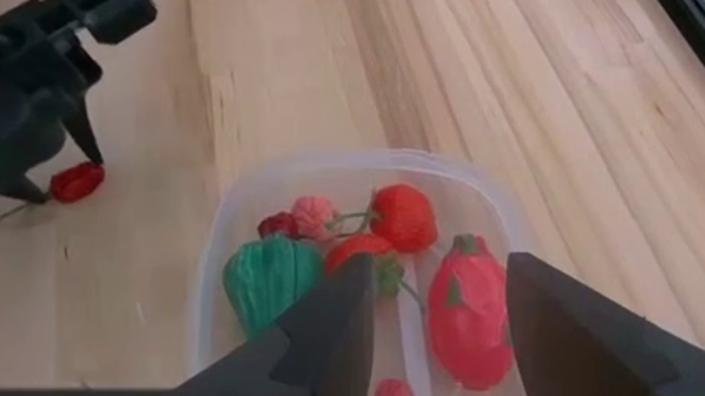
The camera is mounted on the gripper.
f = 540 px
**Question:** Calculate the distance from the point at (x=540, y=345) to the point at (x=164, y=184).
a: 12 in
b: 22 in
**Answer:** a

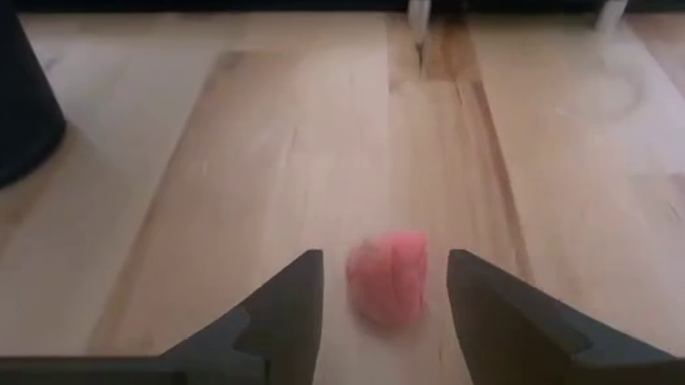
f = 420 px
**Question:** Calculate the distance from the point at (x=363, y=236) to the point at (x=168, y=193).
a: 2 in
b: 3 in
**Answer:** b

